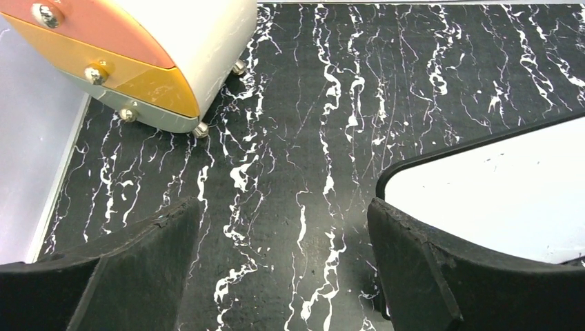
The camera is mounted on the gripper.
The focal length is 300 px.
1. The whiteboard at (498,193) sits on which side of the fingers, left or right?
right
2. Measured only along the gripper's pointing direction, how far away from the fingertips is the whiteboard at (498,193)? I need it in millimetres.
62
